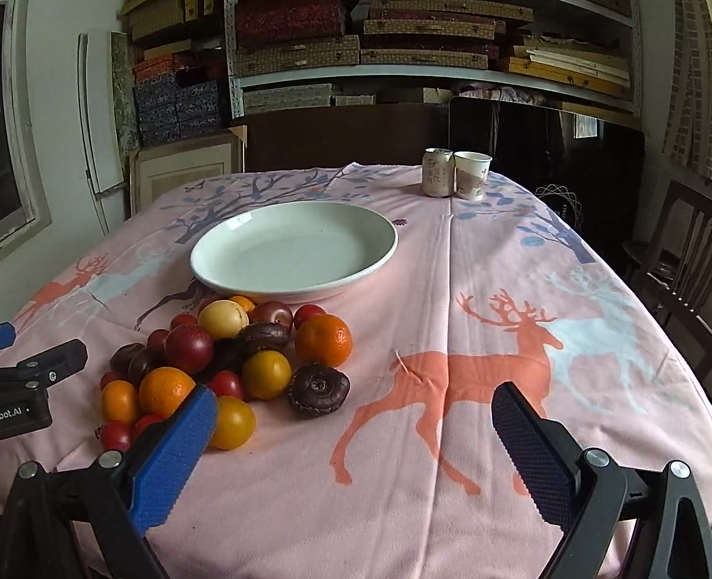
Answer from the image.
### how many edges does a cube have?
A cube has 12 edges.

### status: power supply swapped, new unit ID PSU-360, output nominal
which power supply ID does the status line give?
The new power supply is PSU-360.

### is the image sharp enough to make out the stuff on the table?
Yes, the items on the table are reasonably clear.

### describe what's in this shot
A robot gripper reaches over a table with a patterned cloth, holding a pile of fruit and vegetables, an empty plate, a can and a cup, with shelves of boxes behind.

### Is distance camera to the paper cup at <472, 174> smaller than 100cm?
Yes

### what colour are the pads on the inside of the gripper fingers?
blue

